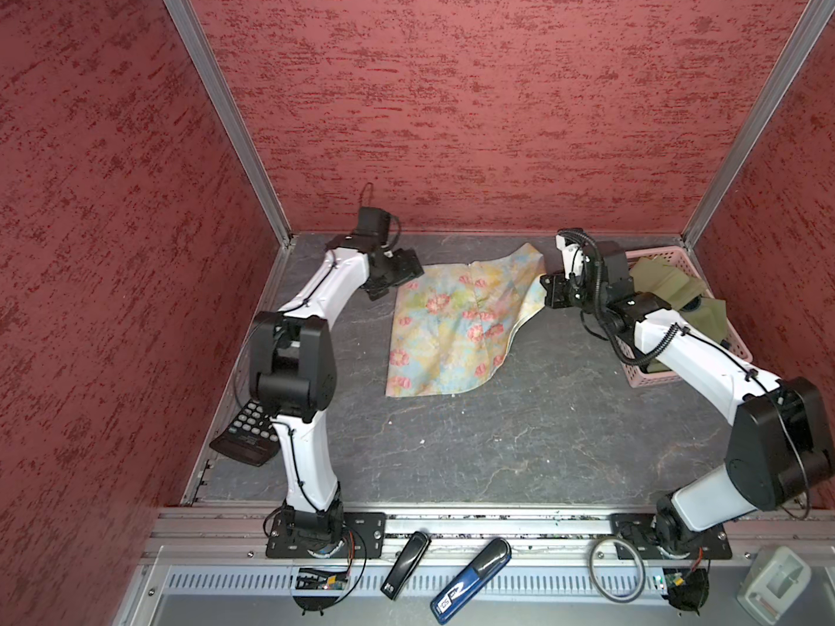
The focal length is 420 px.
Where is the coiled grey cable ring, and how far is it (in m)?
(610, 537), 0.759 m
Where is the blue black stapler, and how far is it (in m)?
(492, 560), 0.681 m
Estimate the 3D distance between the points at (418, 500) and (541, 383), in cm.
35.0
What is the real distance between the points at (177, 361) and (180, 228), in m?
0.258
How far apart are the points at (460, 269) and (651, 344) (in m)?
0.629
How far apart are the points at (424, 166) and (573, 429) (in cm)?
71.7
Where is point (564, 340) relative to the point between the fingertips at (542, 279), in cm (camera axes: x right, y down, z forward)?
7.8, 14.7, 13.6
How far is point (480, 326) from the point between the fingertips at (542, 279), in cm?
22.1
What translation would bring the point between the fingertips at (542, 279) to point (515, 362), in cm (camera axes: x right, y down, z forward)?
-4.4, 19.4, 10.1
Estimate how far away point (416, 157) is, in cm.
106.8
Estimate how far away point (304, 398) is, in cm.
53.5
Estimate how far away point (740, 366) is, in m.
0.500
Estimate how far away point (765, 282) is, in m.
0.972
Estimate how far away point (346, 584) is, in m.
0.710
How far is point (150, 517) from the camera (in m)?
0.755
